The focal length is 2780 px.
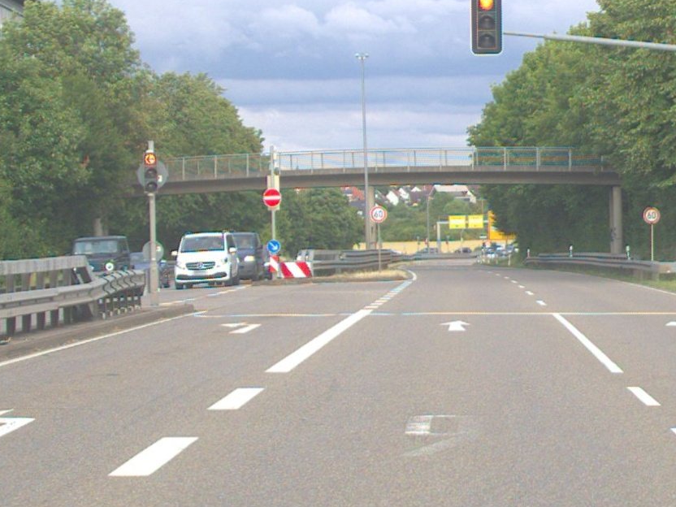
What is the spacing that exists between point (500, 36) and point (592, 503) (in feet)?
138

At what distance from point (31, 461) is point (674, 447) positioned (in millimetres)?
4316

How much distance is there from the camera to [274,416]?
22311 millimetres

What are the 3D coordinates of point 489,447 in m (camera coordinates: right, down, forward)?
(1.02, 1.30, 18.78)

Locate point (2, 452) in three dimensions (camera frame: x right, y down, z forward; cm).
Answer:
(-225, 133, 1884)

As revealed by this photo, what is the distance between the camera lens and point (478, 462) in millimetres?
17817

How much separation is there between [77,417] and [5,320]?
13.9 metres

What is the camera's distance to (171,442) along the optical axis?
1945cm

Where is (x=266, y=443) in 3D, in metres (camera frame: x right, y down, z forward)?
(-0.50, 1.32, 19.56)

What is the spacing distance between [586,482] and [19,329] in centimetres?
2180

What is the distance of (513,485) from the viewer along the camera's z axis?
1620cm

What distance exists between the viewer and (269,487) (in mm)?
16259

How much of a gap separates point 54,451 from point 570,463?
3703 mm

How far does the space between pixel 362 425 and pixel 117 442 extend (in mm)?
2193

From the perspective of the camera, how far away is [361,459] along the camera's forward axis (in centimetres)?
1813

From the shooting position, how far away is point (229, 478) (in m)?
16.9

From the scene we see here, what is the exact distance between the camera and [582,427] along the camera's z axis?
68.3 ft

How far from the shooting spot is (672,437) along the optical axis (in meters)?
19.7
